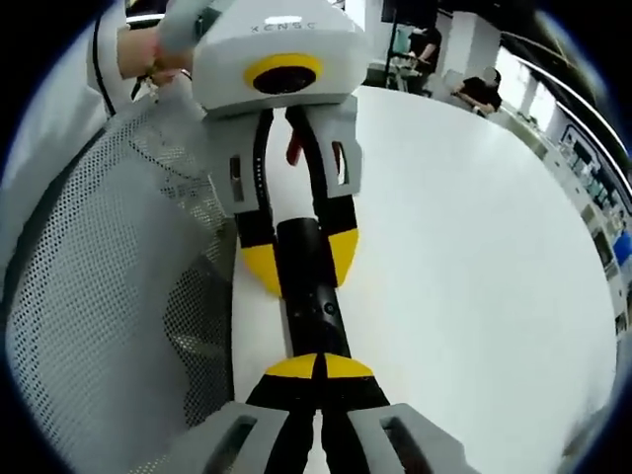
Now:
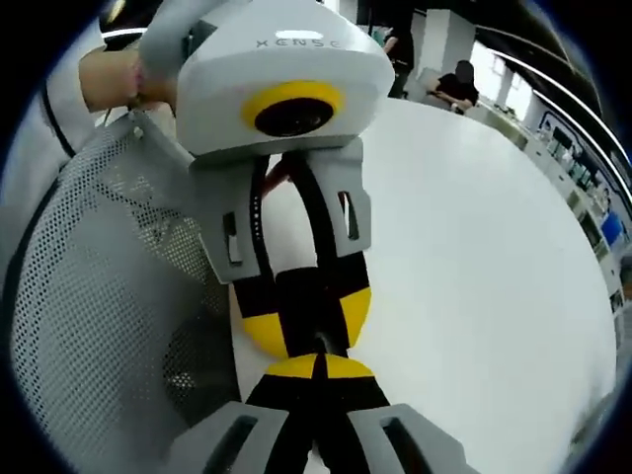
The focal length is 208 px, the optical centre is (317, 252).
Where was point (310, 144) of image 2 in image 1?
[307, 101]
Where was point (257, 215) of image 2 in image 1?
[259, 159]
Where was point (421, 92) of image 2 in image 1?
[445, 92]
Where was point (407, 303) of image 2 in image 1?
[397, 266]
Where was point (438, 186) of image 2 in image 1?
[444, 172]
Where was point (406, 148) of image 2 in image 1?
[417, 137]
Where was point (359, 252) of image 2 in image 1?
[349, 195]
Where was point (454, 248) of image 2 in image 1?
[452, 226]
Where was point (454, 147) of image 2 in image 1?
[467, 143]
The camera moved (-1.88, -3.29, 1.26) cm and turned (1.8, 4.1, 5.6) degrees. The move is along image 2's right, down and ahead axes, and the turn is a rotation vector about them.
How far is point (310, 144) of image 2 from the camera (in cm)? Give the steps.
Same point in image 1: (307, 101)
Lens distortion: too large to triangulate
Depth ≈ 8.8 cm
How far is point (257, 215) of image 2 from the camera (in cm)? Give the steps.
Same point in image 1: (259, 159)
Lens distortion: too large to triangulate
Depth ≈ 10.8 cm
